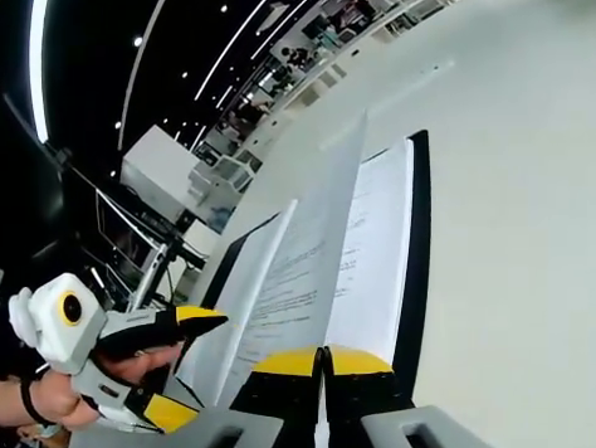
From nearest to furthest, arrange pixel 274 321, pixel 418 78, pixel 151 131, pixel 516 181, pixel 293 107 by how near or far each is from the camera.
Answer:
pixel 516 181, pixel 274 321, pixel 418 78, pixel 293 107, pixel 151 131

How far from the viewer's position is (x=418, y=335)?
12.3 cm

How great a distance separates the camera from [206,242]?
207.0cm

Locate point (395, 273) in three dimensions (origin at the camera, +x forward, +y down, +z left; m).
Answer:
(0.158, 0.031, -0.061)

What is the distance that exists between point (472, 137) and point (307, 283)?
19.3 cm

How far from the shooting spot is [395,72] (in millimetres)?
456

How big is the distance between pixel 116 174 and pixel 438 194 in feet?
17.555

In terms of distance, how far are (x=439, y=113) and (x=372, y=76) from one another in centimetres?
41.9

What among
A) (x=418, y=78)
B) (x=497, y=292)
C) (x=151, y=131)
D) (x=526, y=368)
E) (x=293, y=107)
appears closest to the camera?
(x=526, y=368)

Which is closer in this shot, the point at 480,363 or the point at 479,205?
the point at 480,363

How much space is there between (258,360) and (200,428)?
0.184m

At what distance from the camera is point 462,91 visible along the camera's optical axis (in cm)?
22.7

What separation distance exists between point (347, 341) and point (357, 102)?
19.76 inches

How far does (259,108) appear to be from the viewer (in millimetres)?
4878

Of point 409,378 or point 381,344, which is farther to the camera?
point 381,344

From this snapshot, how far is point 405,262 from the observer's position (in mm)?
160

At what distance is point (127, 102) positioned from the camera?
2.978 meters

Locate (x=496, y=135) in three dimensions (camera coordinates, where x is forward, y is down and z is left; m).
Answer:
(0.156, -0.071, -0.152)

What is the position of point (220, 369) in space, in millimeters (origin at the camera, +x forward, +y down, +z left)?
(267, 167, 93)

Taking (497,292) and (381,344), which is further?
(381,344)

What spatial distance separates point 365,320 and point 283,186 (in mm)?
412

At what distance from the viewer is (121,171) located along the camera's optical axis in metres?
4.051

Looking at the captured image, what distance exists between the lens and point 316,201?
0.334 metres
